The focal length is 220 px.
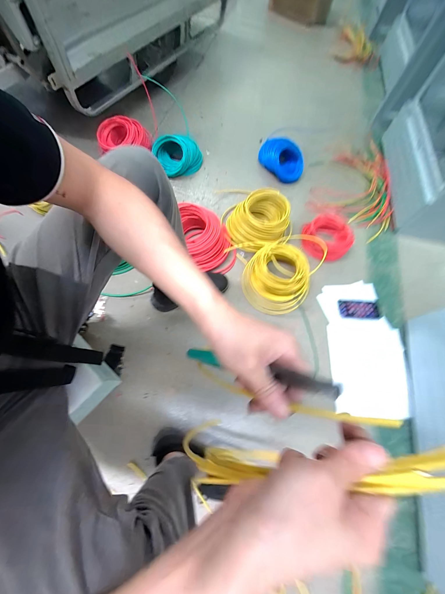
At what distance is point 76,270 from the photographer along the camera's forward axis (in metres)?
0.39

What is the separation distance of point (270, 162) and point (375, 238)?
0.62m

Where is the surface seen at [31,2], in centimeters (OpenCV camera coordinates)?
(-54.9, -84.8, 63.7)

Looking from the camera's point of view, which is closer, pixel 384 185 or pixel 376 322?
pixel 376 322

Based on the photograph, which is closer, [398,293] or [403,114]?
[398,293]

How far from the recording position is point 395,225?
1.03 m

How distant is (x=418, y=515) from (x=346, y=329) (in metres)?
0.53

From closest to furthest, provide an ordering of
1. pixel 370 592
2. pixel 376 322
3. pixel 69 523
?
pixel 69 523, pixel 370 592, pixel 376 322

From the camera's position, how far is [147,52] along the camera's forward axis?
1112mm

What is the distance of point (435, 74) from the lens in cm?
105.5

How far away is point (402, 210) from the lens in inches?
40.24

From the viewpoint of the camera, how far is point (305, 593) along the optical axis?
52.5 cm

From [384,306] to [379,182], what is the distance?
674 millimetres

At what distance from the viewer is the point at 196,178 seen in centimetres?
102.7

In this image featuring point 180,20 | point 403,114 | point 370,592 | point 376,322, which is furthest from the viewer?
point 403,114

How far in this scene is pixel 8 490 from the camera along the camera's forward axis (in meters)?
0.25

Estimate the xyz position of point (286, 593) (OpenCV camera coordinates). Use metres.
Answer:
(0.152, 0.701, 0.523)

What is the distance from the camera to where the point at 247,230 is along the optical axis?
2.822ft

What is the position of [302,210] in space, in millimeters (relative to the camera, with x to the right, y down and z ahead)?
(380, -411, 1054)

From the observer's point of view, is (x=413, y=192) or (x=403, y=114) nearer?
(x=413, y=192)

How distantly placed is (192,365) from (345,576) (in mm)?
637

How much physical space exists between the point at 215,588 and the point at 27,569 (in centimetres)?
18.9
